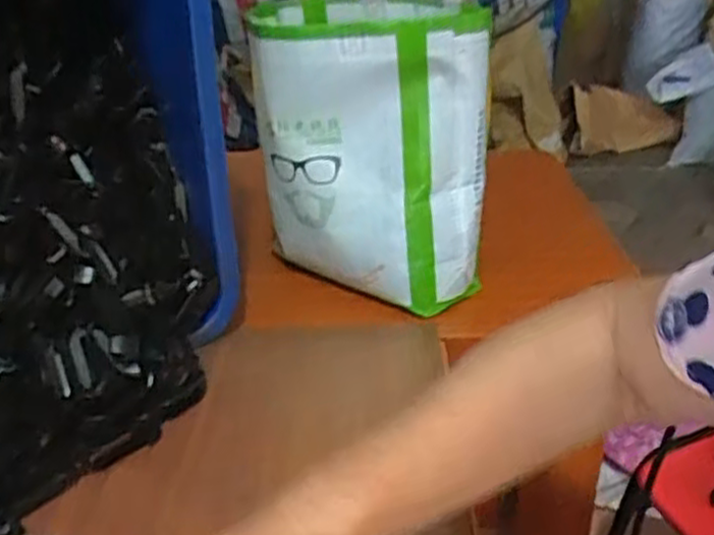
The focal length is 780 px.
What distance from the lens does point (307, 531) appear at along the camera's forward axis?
12.16 inches

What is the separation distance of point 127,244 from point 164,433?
17.5 centimetres

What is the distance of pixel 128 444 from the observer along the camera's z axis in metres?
0.540

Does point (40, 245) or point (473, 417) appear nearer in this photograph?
point (473, 417)

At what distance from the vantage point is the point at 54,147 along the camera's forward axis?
659 millimetres

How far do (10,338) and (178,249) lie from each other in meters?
0.143

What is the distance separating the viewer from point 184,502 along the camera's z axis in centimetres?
51.6

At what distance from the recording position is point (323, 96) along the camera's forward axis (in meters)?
0.661

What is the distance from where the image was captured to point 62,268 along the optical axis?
0.587 meters

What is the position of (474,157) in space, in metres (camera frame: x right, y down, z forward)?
(0.104, -0.098, 0.692)

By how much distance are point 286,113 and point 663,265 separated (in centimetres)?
237.6

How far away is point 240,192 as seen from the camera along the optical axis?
3.121ft

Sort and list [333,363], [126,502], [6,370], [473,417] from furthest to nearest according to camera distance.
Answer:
[333,363] > [6,370] > [126,502] > [473,417]

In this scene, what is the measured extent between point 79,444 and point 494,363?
0.975ft

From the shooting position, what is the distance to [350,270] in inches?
28.29

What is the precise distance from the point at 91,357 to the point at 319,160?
0.849 ft

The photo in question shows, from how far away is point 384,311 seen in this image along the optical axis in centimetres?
70.5

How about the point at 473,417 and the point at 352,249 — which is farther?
the point at 352,249

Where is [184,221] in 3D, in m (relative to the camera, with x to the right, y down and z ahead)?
(-0.144, -0.039, 0.659)

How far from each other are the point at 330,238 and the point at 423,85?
15.7 cm

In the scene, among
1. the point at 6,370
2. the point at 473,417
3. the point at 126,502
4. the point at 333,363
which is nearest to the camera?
the point at 473,417

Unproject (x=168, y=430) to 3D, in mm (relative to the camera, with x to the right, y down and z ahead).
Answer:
(-132, 114, 552)

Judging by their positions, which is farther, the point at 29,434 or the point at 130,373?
the point at 130,373
